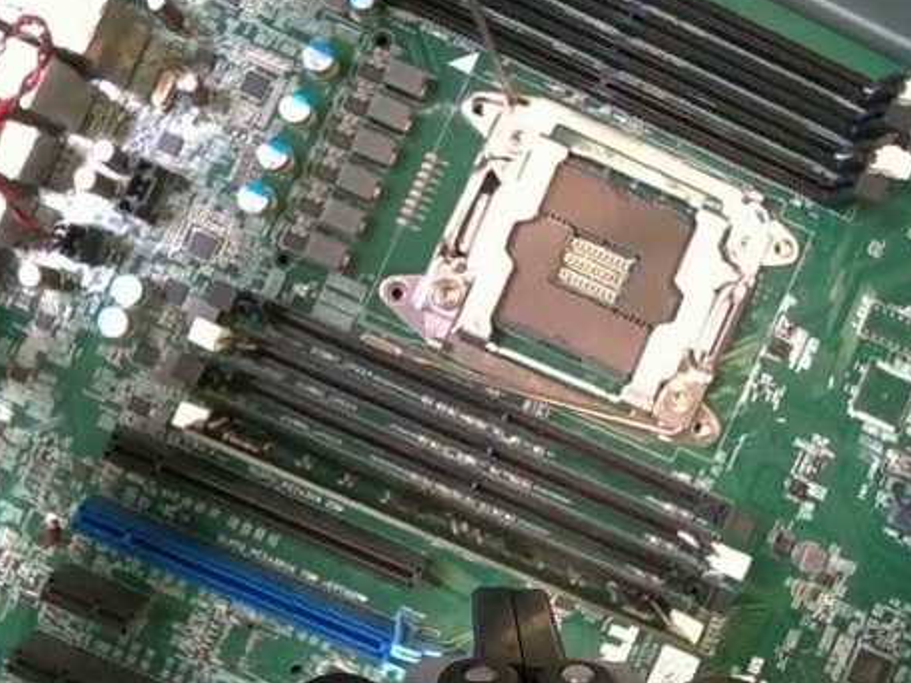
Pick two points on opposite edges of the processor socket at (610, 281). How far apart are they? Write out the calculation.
Real size ≈ 8.3 cm
Edge pixels: (453, 212), (729, 334)
Size in the image = √((729 − 453)² + (334 − 212)²) = 302 px
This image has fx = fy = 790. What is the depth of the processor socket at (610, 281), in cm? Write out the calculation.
Depth = focal length × real size / size in the image = 790 × 8.3 / 302 = 21.7 cm
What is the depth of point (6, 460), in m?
0.214
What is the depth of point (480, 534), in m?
0.218
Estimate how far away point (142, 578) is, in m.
0.216
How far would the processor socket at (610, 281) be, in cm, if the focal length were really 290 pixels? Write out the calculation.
Depth = focal length × real size / size in the image = 290 × 8.3 / 302 = 8.0 cm
